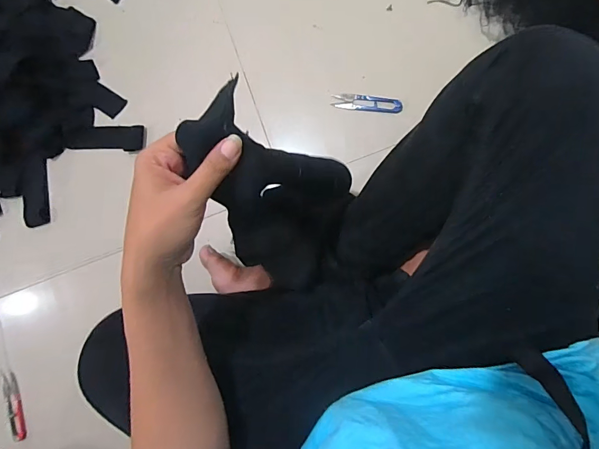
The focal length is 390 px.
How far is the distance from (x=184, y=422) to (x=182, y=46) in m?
0.632

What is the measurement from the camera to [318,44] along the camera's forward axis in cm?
68.6

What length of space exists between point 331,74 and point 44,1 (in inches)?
23.95

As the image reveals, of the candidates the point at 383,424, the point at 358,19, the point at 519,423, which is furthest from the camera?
the point at 358,19

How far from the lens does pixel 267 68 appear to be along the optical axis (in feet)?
2.286

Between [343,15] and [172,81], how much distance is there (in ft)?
1.111

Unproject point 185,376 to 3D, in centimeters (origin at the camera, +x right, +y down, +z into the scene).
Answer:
(-10.9, 14.5, 37.9)

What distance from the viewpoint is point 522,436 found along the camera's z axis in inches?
11.69

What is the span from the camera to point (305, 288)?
1.800 ft

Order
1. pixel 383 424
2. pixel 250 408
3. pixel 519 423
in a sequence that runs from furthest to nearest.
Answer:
pixel 250 408 → pixel 383 424 → pixel 519 423

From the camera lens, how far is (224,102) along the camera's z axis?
1.209 ft

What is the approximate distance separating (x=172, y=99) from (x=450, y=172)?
0.526 m

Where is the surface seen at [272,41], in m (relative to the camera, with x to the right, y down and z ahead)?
(-0.050, -0.336, 0.698)

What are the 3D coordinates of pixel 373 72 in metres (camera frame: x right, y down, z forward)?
(0.130, -0.269, 0.667)

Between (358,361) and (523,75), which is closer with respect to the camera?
(523,75)

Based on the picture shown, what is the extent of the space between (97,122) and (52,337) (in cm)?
40.8

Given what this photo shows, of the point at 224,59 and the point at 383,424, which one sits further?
the point at 224,59

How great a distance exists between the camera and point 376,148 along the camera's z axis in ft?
2.173

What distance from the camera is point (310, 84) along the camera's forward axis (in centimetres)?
69.0

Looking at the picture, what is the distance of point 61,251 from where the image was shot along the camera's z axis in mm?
767

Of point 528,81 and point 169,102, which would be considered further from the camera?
point 169,102

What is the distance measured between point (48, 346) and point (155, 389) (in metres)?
0.488

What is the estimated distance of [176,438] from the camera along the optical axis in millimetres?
379
